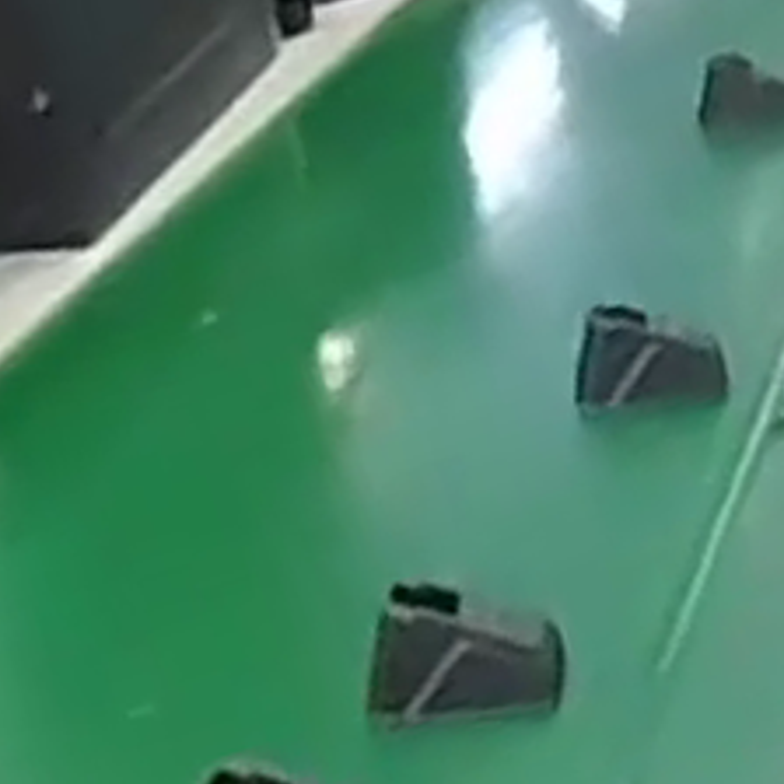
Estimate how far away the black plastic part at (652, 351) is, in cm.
98.2
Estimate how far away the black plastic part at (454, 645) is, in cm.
76.1
